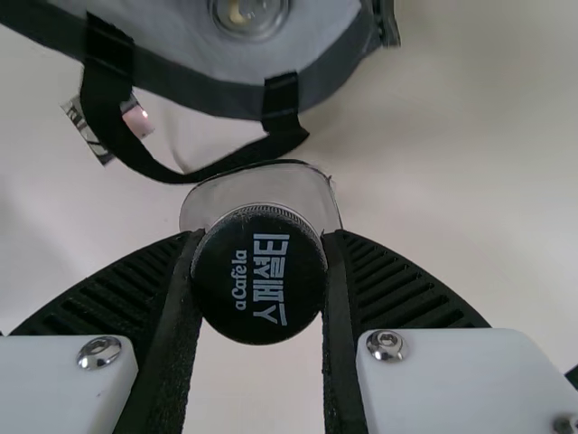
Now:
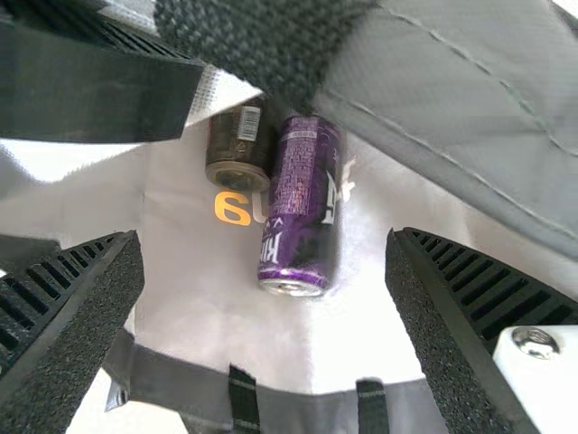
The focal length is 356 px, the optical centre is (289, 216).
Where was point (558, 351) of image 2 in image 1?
on the gripper
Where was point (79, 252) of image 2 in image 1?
on the gripper
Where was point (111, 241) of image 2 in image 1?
on the gripper
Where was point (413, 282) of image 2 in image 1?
on the gripper
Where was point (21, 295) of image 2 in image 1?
on the gripper
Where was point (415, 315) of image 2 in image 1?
on the gripper
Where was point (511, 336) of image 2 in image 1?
on the gripper
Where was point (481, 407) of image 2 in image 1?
on the gripper
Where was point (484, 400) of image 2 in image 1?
on the gripper
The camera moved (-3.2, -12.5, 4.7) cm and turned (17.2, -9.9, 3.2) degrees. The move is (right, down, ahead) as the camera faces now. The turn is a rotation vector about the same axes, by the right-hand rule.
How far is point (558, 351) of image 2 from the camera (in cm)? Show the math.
In image 1: it moves with the camera, so can't triangulate
Estimated depth ≈ 5.8 cm
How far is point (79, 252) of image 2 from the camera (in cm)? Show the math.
In image 1: it moves with the camera, so can't triangulate
Estimated depth ≈ 9.6 cm
